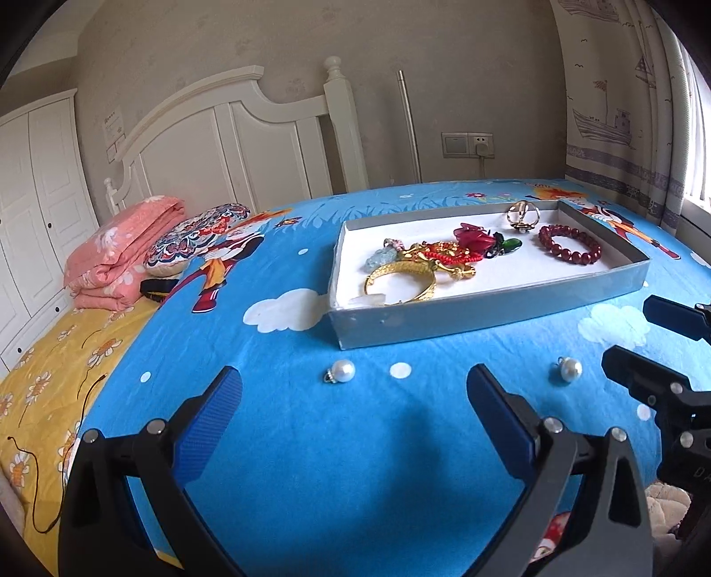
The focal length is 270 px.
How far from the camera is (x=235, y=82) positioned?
0.694 metres

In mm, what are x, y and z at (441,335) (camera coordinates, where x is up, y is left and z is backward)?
(-28, -56, -171)

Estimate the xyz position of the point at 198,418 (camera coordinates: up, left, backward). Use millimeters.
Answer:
(-42, 52, -73)

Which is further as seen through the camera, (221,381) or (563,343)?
(563,343)

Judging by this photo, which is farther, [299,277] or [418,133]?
[418,133]

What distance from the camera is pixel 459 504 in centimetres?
8.4

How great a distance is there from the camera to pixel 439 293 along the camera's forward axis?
0.208 metres

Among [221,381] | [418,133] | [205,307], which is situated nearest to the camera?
[221,381]

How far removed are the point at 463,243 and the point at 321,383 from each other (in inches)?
7.04

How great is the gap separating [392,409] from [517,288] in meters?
0.104

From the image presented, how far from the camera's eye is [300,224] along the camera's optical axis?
416 mm

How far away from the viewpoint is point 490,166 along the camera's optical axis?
0.753 meters

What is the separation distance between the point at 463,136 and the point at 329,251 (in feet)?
2.349

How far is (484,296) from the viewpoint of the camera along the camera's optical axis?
0.497ft

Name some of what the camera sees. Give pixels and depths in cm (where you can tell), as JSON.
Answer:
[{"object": "curtain", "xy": [631, 111]}, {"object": "white headboard", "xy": [231, 133], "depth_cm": 81.6}, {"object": "grey tray", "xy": [489, 313], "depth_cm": 16.0}, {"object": "folded pink quilt", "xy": [120, 253], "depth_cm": 68.9}, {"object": "ring", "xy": [523, 215]}, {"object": "gold bangle", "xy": [400, 282]}]

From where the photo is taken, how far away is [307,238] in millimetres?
367

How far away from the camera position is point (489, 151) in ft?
2.384

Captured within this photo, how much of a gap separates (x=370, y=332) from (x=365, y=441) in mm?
68
